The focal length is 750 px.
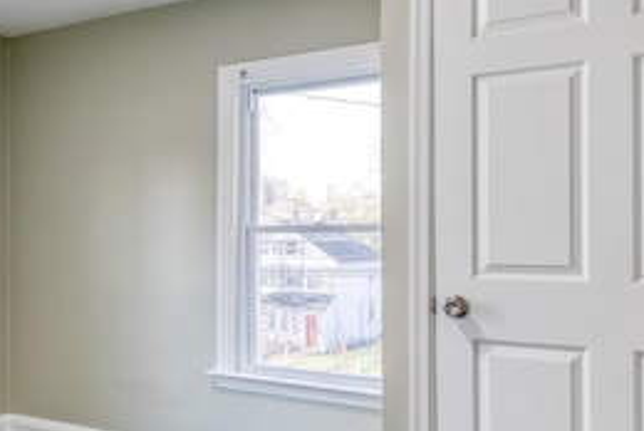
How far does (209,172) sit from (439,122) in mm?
1465

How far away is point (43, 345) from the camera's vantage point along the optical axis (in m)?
3.98

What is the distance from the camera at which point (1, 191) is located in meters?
4.06

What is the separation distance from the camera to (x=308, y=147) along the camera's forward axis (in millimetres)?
3500

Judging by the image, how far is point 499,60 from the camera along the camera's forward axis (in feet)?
7.83

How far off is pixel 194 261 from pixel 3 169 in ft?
4.48

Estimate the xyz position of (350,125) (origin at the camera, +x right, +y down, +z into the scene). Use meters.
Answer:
(0.10, -0.39, 3.42)

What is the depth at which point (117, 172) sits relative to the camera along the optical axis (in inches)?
150

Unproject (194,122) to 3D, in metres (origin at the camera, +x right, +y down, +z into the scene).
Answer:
(-0.64, -0.45, 3.64)

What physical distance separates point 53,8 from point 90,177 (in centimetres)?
89

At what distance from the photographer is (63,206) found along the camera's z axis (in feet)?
12.9

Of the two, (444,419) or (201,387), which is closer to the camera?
(444,419)

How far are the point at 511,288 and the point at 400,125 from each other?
595 millimetres

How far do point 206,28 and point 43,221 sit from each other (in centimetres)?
142

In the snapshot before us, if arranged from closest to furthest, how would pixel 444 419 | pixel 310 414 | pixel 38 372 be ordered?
pixel 444 419
pixel 310 414
pixel 38 372

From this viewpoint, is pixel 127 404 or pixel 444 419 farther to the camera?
pixel 127 404

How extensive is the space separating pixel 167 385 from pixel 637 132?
238 cm

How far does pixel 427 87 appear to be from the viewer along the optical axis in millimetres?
2452

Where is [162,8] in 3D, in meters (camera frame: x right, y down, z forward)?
(-0.82, -1.05, 3.73)

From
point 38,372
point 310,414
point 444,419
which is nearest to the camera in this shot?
point 444,419

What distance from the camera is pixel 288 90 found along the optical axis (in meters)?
3.52

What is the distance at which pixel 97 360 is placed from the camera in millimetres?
3830

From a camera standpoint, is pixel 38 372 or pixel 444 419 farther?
pixel 38 372
